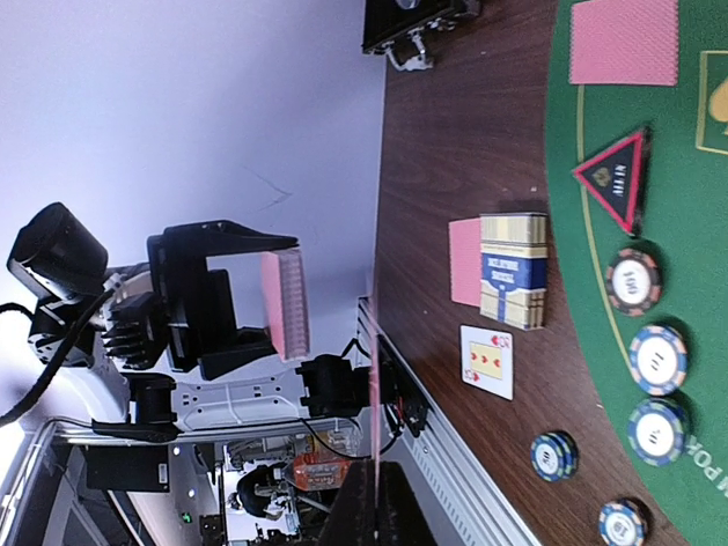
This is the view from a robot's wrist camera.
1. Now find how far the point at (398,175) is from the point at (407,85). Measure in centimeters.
About 13.1 cm apart.
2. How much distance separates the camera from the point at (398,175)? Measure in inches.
I'd estimate 21.7 in.
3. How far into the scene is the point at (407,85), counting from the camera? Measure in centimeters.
About 49.5 cm.
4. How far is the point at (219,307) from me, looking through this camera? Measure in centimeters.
About 29.1 cm.
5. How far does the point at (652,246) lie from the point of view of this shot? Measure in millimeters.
The depth is 187 mm.
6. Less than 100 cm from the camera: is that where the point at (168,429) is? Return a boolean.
true
